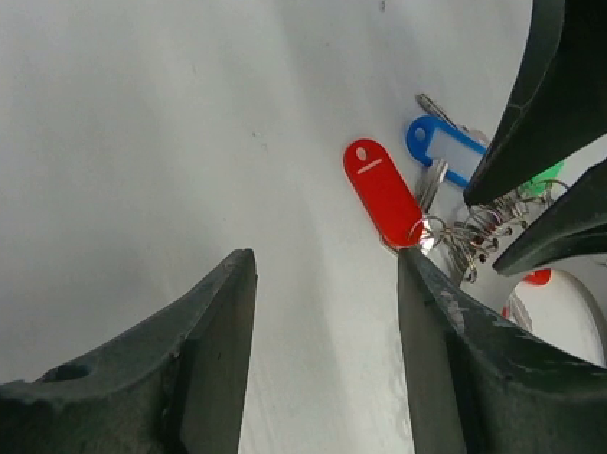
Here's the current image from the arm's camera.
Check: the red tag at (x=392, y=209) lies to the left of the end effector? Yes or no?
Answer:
no
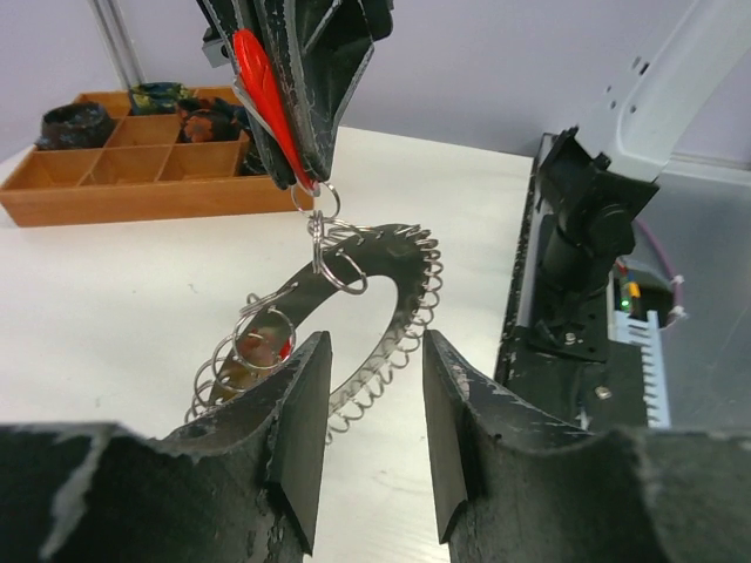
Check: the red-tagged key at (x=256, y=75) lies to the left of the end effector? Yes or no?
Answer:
yes
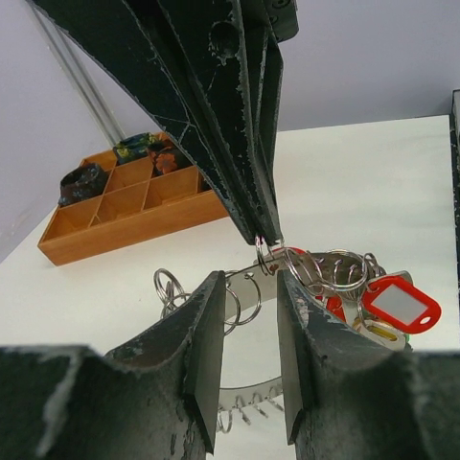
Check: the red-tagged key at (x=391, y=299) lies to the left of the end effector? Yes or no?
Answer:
no
